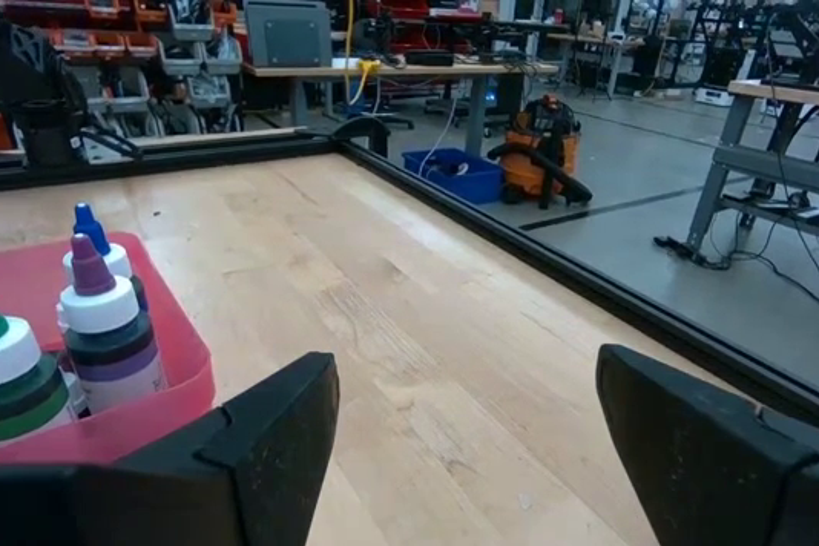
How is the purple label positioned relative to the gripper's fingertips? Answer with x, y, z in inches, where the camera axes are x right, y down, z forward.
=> (-5.6, 0.9, 3.8)
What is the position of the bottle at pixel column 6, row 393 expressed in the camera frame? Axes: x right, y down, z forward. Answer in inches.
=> (-5.8, 1.6, 6.8)
